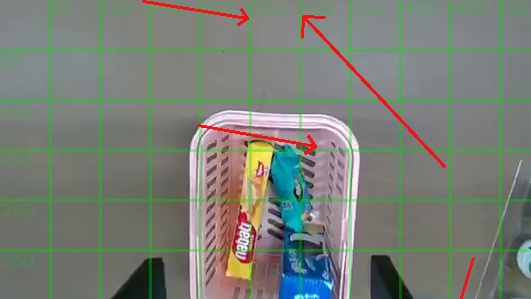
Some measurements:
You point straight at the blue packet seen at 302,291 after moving 2.2 cm right and 15.2 cm down.
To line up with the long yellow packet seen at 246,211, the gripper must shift left.
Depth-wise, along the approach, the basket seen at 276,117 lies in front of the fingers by 25.6 cm.
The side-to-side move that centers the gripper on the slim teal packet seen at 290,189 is 0.9 cm right.
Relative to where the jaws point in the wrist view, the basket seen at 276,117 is 4.8 cm up.
